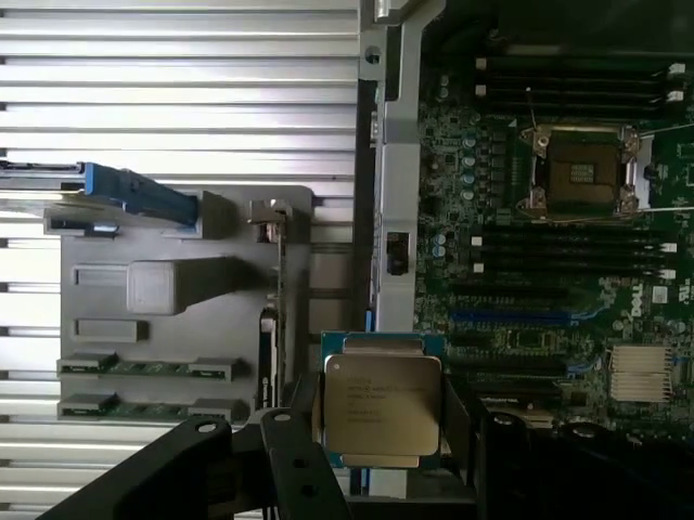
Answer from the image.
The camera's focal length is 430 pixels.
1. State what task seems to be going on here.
A gripper seems to be moving a processor chip as part of assembling or taking apart a computer.
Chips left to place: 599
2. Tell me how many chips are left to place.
There are 599 chips left to place.
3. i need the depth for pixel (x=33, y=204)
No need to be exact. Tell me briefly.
Roughly 24 centimeters from the viewpoint.
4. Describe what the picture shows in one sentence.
A black gripper holds a square processor above a workspace with a green Dell motherboard on the right and a grey tray of computer parts on a slatted metal surface on the left.
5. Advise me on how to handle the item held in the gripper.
Hold the chip gently by its edges and avoid touching the contacts on its underside.
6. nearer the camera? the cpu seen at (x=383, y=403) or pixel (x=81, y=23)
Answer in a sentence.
The cpu seen at (x=383, y=403) is the nearer one.
